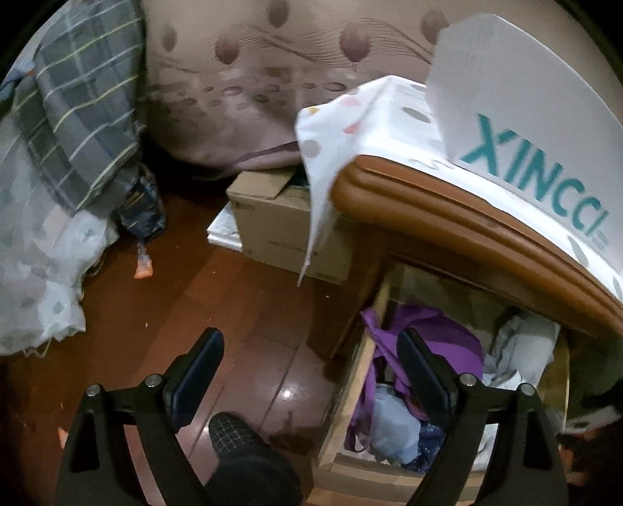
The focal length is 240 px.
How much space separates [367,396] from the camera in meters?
0.20

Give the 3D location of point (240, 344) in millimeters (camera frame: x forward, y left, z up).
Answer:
(529, 165, -189)

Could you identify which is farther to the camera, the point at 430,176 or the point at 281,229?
the point at 281,229

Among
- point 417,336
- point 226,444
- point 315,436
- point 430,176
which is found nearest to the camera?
point 417,336

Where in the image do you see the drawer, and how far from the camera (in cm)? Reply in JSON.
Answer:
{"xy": [358, 374], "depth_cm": 20.1}

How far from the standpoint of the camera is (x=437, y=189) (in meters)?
0.11

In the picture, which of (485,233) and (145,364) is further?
(145,364)

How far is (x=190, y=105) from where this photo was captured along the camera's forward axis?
0.46 metres

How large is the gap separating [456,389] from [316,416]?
47.6 cm

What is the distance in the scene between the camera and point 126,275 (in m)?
0.61

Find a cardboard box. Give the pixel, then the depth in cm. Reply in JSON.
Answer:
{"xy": [280, 230], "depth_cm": 52.6}

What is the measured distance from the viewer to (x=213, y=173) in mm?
624

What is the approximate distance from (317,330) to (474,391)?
0.51 meters

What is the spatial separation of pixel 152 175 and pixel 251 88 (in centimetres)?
48.4

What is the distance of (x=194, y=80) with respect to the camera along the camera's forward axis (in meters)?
0.40

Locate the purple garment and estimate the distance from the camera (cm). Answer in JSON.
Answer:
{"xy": [436, 335], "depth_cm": 21.4}

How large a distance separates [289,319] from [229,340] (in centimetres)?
15.3

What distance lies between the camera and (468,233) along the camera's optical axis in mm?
112

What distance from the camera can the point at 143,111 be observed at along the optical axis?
54.3cm

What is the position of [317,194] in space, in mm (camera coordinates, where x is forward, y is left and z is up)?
(379, -12, 113)
